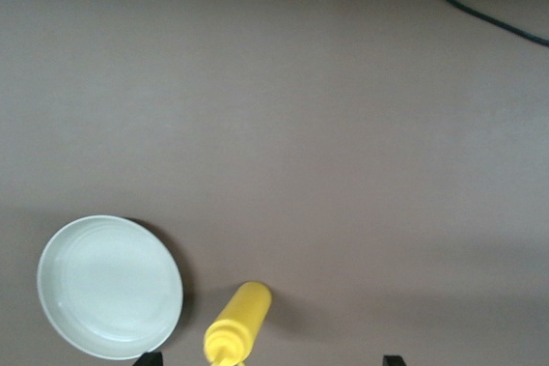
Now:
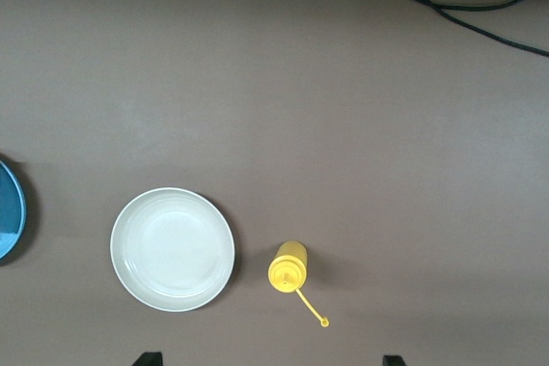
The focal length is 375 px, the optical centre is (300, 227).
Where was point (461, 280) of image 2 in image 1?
[459, 336]
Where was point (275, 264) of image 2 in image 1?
[211, 331]
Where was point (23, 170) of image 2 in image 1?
out of view
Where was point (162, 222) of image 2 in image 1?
[100, 254]
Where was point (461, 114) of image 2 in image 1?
[469, 132]
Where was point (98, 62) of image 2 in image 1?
[19, 57]
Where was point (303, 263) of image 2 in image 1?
[250, 327]
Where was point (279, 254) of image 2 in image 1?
[223, 313]
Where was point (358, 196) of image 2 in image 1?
[335, 231]
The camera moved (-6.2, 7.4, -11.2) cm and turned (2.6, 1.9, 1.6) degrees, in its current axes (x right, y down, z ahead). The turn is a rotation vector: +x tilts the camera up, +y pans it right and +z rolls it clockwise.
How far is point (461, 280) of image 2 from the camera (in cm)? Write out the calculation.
Match in image 1: (459, 336)
Lens distortion: small
Corrected for the turn = (459, 336) rotated by (-2.6, -1.9, -1.6) degrees = (450, 349)
Parallax in y = 349 - 280 = 69 px
Pixels from centre = 349 - 227 = 122 px
Depth = (focal length * move down - pixels from centre * move ahead) / parallax = (375 * 7.4 - 122 * (-11.2)) / 69 = (2775 - (-1366.4)) / 69 = 4141.4 / 69 = 60.0 cm
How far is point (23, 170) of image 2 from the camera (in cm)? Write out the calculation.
Match in image 1: out of view, so can't triangulate
Depth by eye ≈ 60.2 cm
